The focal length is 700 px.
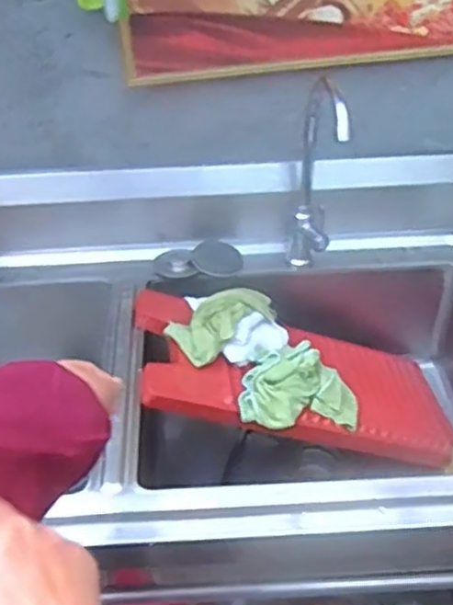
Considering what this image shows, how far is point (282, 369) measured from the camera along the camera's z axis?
962mm

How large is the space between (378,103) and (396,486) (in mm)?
609

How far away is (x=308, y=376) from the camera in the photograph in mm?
973

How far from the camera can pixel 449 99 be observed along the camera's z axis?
1114 mm

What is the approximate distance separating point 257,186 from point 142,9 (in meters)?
0.317

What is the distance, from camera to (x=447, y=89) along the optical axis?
1103 millimetres

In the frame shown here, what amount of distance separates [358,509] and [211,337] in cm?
30.6

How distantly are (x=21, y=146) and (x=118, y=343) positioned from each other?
365 millimetres

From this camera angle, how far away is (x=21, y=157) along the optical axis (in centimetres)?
109.7

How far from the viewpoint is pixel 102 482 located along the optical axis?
781 millimetres

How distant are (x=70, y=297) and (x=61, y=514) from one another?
0.443m

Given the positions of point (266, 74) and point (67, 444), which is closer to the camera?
point (67, 444)

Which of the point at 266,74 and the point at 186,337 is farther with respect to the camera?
the point at 266,74

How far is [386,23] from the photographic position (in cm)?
100.1

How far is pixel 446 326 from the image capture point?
1.168 m

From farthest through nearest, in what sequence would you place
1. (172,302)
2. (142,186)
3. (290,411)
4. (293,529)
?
(142,186) > (172,302) > (290,411) > (293,529)

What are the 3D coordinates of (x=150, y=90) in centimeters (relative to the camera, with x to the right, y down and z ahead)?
(-11.7, -32.3, 107.1)

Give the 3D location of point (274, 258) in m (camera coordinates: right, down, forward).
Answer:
(0.075, -0.069, 1.103)

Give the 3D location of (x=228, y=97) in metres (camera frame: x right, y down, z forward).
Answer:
(0.003, -0.316, 1.085)

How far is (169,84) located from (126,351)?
0.401 metres

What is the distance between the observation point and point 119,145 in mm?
1115

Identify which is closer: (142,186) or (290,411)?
(290,411)

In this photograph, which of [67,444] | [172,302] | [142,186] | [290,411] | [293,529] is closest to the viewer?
[67,444]
